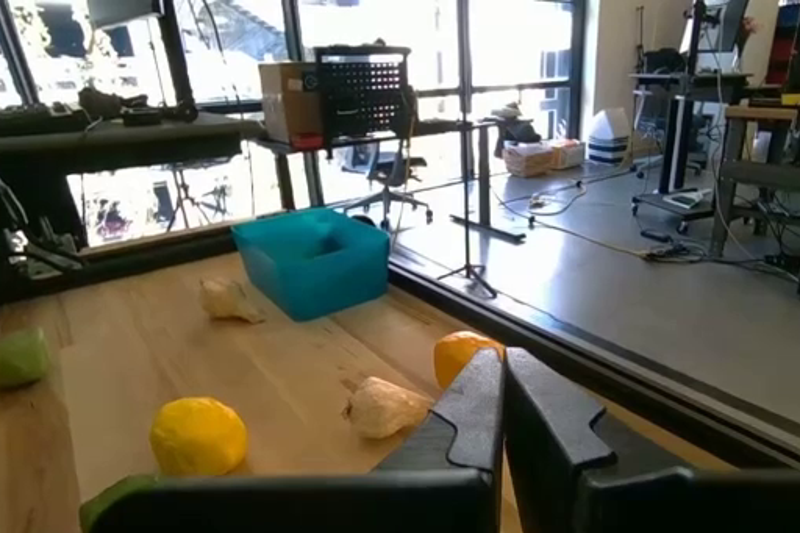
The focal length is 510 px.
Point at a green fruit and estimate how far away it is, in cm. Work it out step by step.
Pixel: (19, 364)
Opposite edges: (10, 335), (23, 384)
Apparent size = √((23 − 10)² + (384 − 335)²) = 51 px
Real size ≈ 4.2 cm
Depth = focal length × real size ÷ apparent size = 510 × 4.2 ÷ 51 = 42.0 cm
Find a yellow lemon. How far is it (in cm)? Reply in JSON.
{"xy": [199, 430], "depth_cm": 30.0}
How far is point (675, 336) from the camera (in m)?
2.220
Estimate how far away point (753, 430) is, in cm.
31.9
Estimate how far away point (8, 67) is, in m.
2.701
